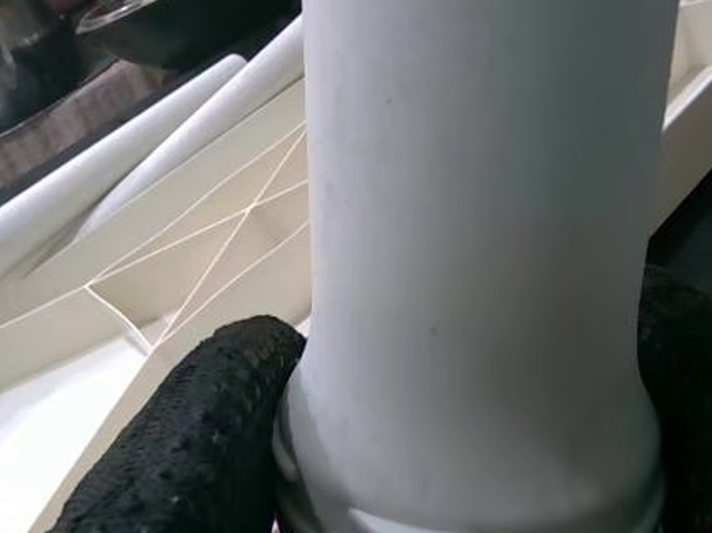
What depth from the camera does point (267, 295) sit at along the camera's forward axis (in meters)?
0.26

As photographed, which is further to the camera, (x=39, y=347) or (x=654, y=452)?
(x=39, y=347)

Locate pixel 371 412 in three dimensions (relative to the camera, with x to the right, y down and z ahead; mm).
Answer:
(2, 15, 68)

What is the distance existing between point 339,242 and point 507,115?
0.02 m

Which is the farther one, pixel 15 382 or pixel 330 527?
pixel 15 382

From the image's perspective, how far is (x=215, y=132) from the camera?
404 mm

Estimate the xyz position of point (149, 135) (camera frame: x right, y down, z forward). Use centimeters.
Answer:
(-12.1, -7.7, 41.2)

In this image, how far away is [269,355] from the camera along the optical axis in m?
0.08

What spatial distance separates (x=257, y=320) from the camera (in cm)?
9.3

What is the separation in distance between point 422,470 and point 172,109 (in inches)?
15.56

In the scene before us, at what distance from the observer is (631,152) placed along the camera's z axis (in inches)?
2.36

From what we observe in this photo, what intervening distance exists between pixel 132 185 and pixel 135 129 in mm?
41

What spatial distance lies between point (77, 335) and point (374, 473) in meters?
0.30

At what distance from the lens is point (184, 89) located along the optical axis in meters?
0.44

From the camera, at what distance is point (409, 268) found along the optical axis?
6.2 centimetres

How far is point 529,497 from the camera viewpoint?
2.49 inches

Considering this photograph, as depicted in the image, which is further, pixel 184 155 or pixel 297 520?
pixel 184 155

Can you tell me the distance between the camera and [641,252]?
2.52 inches

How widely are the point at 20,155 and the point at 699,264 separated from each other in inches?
40.45

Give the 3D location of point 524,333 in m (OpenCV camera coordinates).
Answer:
(0.015, 0.006, 0.061)
